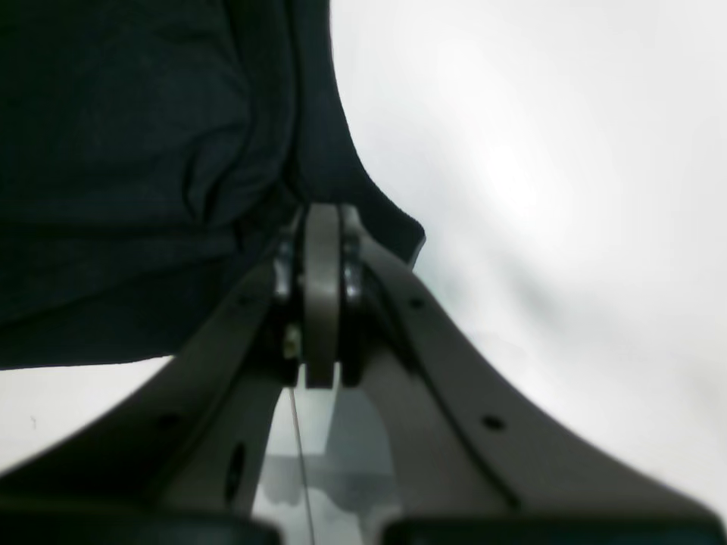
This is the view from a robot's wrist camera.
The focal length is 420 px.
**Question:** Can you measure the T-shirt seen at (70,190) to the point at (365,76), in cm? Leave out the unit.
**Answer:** 15

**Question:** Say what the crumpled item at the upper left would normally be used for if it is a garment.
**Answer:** A garment is normally worn on the body as clothing.

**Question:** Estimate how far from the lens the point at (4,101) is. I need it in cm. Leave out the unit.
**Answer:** 19

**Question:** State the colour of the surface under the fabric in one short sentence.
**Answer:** The surface is white.

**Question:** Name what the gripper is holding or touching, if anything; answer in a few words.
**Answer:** Possibly touching the dark fabric

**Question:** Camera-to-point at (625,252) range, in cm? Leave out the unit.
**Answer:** 16

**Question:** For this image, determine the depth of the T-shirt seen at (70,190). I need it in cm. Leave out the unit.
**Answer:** 19

